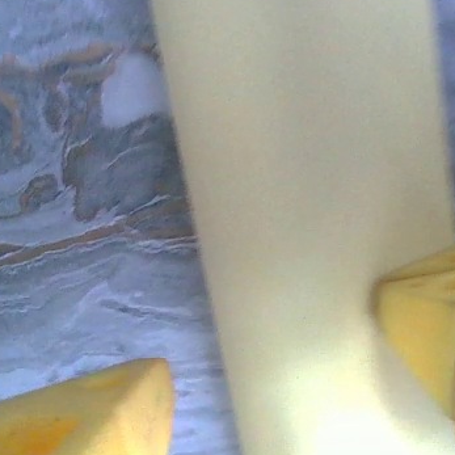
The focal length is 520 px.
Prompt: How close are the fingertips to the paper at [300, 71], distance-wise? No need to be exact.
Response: That's about 0.08 m.

